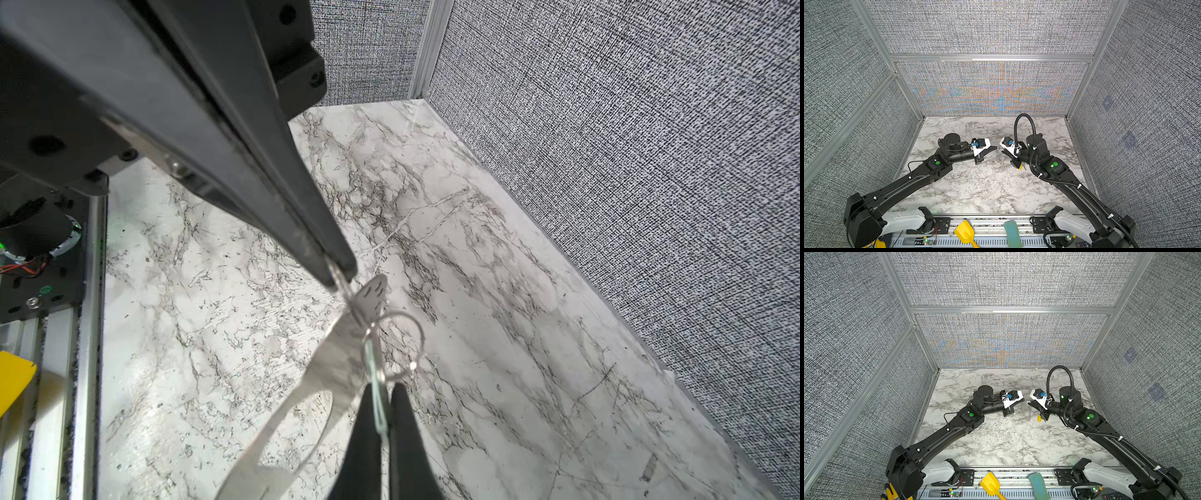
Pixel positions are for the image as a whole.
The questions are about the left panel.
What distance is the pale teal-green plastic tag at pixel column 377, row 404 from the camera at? Close to 8.2 cm.
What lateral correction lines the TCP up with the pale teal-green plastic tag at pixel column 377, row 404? It's 0.2 cm to the left.
